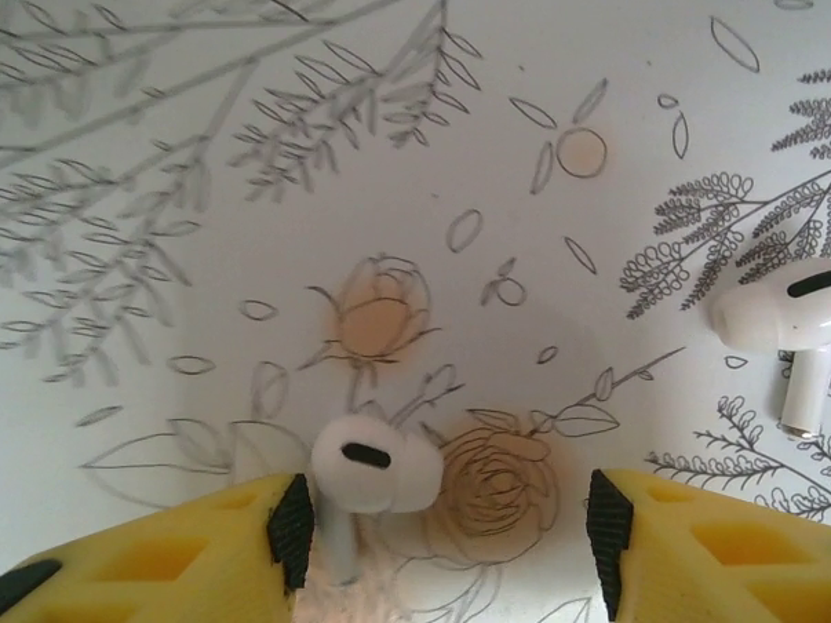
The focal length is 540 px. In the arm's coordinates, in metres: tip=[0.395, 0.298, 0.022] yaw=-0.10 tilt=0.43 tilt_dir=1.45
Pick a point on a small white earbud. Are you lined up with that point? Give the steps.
Small white earbud: pixel (372, 467)
Where the gripper would land: (451, 484)
Offset right in the picture ≈ -0.012 m
Offset up in the picture ≈ 0.008 m
Picture right, in the arm's axes = (cos(yaw), sin(yaw)) = (cos(-0.10), sin(-0.10)) = (0.995, -0.100)
Picture up, in the arm's axes = (-sin(yaw), cos(yaw)) = (0.100, 0.995)
Move = offset right · picture right + offset up · picture up = -0.012 · (0.995, -0.100) + 0.008 · (0.100, 0.995) = (-0.011, 0.009) m
New position = tip + move = (0.395, 0.298) + (-0.011, 0.009) = (0.384, 0.307) m
Length of the move = √((-0.011)² + 0.009²) = 0.014 m
Lined up (within 0.02 m)? 0.014 < 0.02, so yes
